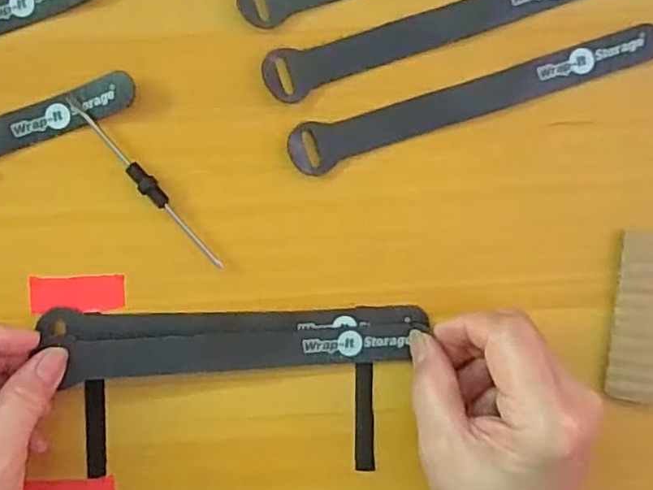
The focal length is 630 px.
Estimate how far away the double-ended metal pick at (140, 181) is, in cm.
31.9
